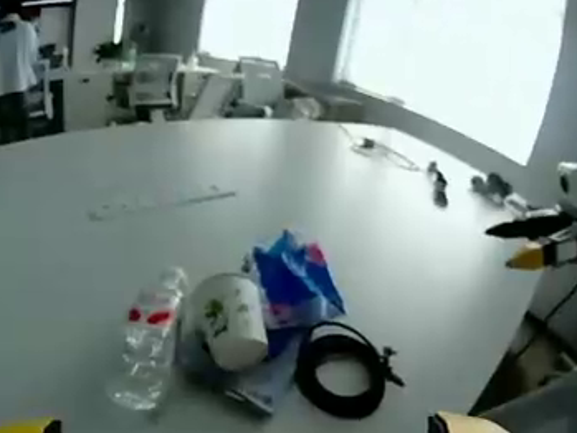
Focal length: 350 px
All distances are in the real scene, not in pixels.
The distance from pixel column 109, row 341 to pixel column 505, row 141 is 2.57 metres.
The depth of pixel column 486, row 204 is 1.20 metres.
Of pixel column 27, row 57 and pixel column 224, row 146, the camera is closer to pixel column 224, row 146.
